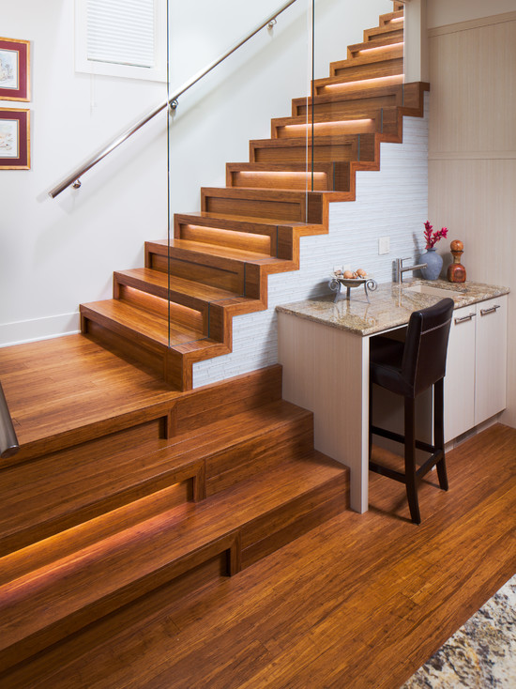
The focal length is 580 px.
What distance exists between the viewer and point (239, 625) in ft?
6.88

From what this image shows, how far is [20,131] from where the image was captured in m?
3.34

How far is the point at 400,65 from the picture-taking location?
3725mm

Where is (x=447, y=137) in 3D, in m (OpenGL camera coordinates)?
(1.19, 1.30, -3.67)

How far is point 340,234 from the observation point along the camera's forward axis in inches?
130

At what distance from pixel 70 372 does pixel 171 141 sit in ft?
4.24

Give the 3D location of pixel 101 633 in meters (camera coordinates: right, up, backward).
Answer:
(-0.54, -1.00, -2.02)

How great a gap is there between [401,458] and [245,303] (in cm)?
126

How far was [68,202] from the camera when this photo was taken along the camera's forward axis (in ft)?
11.9

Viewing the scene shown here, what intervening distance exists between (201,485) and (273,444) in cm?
43

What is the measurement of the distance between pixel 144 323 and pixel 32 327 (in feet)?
2.65

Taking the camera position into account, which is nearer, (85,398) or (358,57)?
(85,398)

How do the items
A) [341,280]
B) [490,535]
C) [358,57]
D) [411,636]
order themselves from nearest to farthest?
[411,636] → [490,535] → [341,280] → [358,57]

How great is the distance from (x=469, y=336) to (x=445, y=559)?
1.30 metres

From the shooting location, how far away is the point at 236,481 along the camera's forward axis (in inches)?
105

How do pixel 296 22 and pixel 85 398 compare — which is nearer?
pixel 85 398

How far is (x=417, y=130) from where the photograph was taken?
3.68 metres

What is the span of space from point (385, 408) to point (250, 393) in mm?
837

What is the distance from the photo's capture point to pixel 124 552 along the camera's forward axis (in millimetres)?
2203

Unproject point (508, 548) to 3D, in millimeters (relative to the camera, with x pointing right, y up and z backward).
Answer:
(1075, -874, -2502)

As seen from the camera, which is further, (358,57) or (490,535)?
(358,57)

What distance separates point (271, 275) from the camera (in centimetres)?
299

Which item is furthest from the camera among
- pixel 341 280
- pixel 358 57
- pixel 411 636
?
pixel 358 57
